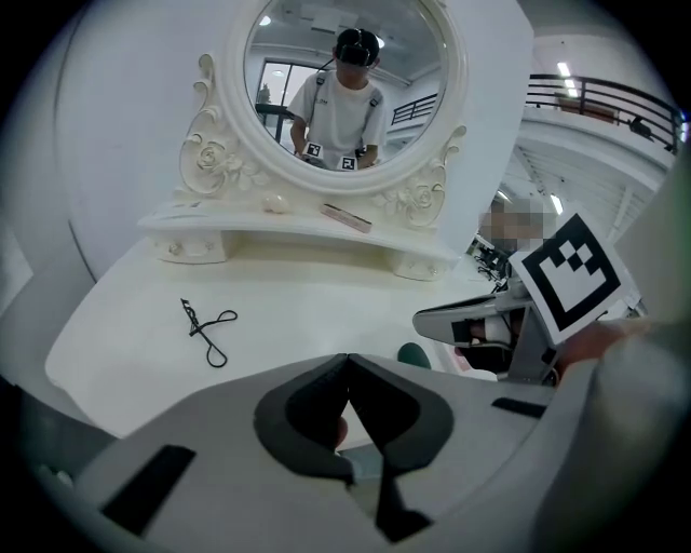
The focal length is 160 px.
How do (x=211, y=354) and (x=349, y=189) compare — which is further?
(x=349, y=189)

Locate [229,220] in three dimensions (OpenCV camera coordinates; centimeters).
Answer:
(-19.6, -9.3, 23.3)

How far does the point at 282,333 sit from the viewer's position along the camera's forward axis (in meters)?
0.21

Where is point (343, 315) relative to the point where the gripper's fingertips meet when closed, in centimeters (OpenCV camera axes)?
(-1.1, 1.2, 14.9)

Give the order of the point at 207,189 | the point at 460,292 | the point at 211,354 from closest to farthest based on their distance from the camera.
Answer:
the point at 211,354 → the point at 207,189 → the point at 460,292

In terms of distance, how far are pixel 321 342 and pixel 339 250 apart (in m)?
0.28

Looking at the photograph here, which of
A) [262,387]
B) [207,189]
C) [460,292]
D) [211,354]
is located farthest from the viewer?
[460,292]

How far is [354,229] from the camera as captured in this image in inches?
12.87

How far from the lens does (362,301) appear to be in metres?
0.30

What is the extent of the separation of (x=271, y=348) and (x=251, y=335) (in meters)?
0.03

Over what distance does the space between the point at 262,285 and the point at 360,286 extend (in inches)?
7.33

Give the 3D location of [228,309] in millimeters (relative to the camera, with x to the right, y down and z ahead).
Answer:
(-172, 50, 207)

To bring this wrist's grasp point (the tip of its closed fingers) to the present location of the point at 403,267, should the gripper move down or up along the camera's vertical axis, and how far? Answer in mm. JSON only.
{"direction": "up", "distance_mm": 74}

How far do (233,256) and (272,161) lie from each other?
0.693 feet

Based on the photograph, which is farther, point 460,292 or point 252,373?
point 460,292

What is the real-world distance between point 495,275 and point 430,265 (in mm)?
4674

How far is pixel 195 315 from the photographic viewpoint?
18.0 centimetres

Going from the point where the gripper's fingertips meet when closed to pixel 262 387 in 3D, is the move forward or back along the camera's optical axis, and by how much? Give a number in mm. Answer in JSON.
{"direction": "back", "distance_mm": 51}

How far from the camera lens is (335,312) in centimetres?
26.0

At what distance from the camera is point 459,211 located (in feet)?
1.57

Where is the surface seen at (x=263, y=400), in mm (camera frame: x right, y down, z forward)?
(-31, 48, 50)

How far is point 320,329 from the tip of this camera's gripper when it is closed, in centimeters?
12.7

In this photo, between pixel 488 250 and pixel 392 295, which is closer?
pixel 392 295

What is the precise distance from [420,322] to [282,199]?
0.31 meters

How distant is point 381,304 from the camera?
12.02 inches

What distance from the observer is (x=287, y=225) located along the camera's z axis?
269mm

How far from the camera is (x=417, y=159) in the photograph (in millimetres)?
320
